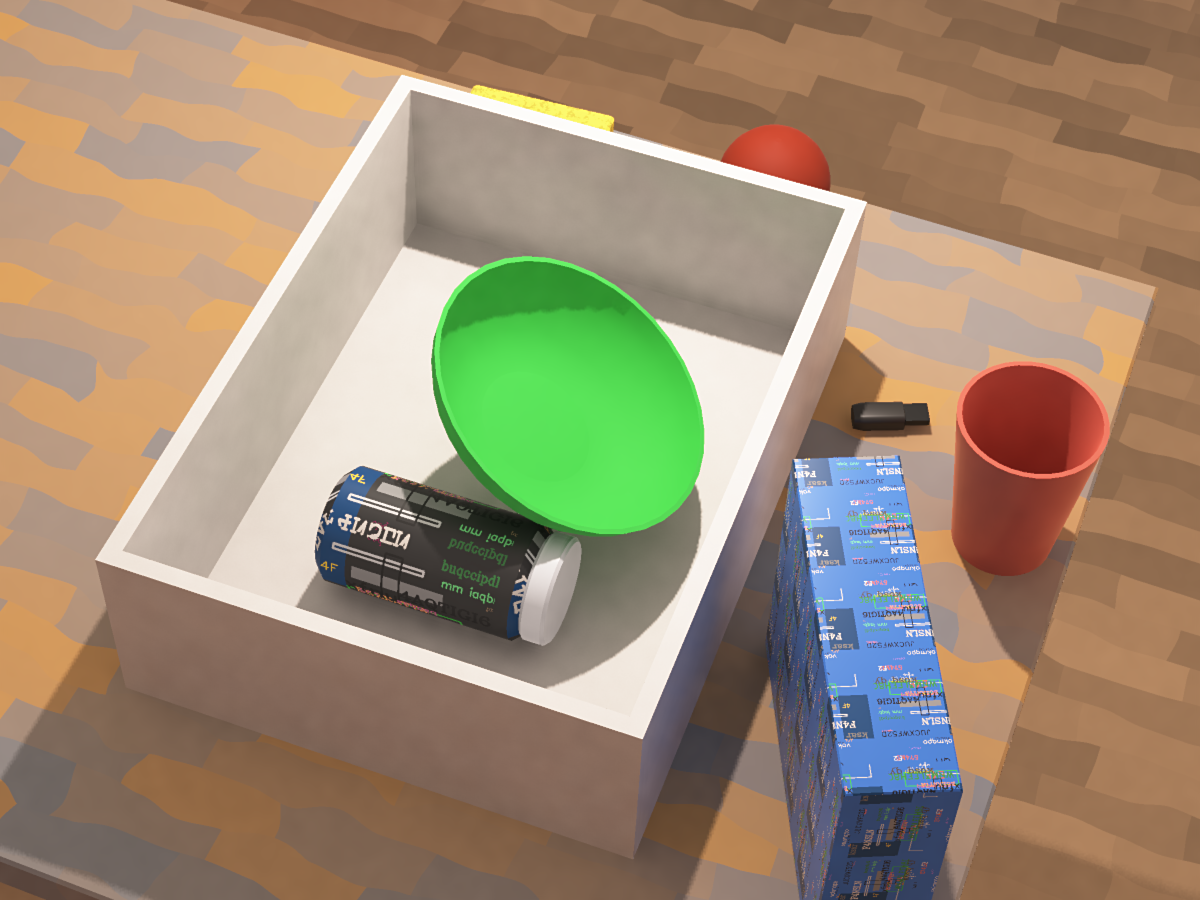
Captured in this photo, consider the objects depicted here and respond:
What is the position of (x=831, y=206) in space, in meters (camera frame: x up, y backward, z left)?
(0.145, -1.369, -0.137)

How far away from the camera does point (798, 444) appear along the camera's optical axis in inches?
54.92

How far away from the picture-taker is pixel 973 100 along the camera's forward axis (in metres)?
2.732

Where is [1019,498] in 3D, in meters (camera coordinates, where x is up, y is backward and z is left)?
(-0.027, -1.276, -0.232)

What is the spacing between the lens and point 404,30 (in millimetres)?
2782

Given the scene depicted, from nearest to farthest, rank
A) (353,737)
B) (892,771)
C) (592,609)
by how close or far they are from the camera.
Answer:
1. (892,771)
2. (353,737)
3. (592,609)

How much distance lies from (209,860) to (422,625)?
0.183 meters

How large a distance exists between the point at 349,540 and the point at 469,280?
0.162m

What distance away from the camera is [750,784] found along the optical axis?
1.255 m

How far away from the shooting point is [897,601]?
1.128 metres

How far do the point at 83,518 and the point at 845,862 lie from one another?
514mm

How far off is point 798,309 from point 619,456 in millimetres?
172

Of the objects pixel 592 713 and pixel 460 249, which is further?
pixel 460 249

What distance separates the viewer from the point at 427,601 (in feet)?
4.192

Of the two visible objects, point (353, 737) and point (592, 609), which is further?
point (592, 609)

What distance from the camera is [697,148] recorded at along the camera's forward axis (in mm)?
2667

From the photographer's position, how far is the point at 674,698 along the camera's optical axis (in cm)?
119.8
